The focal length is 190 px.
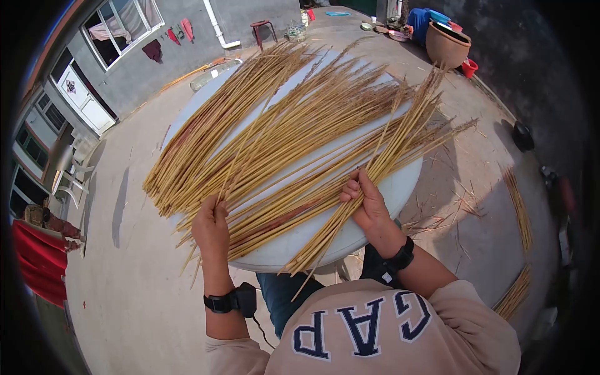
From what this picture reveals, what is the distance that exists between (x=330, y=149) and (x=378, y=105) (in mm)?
208

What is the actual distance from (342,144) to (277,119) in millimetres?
198

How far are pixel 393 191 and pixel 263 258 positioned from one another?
0.32 metres

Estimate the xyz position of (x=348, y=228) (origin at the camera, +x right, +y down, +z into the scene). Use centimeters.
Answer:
(9.6, 8.9, 38.0)

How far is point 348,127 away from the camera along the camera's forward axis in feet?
1.52

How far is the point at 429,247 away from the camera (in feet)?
3.12

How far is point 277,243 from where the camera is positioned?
39.1 centimetres

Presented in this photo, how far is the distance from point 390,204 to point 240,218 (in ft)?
1.09

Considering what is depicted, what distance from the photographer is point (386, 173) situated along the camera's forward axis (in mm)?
377

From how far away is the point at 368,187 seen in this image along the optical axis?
1.138 feet

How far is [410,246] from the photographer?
31.2 centimetres

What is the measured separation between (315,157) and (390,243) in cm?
25.3

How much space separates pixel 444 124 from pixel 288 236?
0.57 m

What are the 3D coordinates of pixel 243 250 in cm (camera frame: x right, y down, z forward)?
(-12.4, 14.0, 38.1)

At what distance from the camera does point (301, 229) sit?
399 millimetres

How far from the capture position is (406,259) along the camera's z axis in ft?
1.00

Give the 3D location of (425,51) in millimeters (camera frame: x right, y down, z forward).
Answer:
(1961, -2111, 1987)

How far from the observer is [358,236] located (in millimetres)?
373
